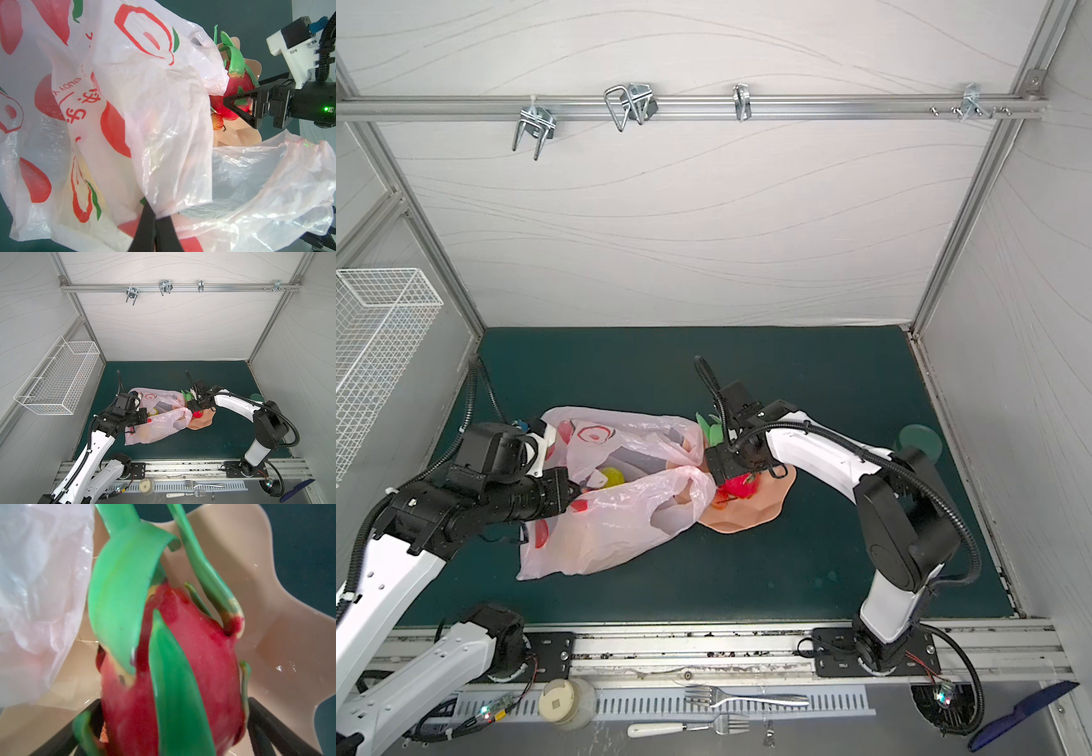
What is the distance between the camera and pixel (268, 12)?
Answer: I'd estimate 53.2 centimetres.
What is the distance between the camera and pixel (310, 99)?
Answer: 22.9 centimetres or so.
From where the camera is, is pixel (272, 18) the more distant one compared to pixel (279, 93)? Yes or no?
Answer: Yes
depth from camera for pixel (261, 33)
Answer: Roughly 50.6 centimetres.
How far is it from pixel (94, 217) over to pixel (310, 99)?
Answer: My estimate is 31.4 centimetres.
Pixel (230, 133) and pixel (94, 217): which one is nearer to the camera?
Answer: It's pixel (94, 217).
